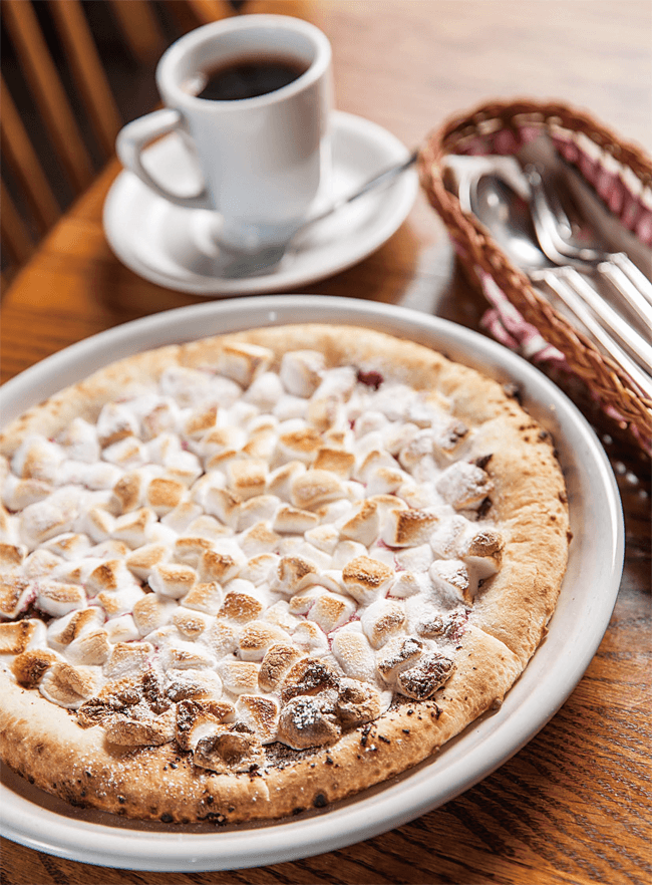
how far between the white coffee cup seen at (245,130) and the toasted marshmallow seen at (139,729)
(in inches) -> 10.4 in
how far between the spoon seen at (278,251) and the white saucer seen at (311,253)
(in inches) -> 0.6 in
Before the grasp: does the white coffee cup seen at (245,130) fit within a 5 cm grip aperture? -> No
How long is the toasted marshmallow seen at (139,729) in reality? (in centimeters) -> 2.3 cm
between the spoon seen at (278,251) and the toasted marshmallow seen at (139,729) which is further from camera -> The spoon
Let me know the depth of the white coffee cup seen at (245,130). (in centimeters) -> 53.9 cm
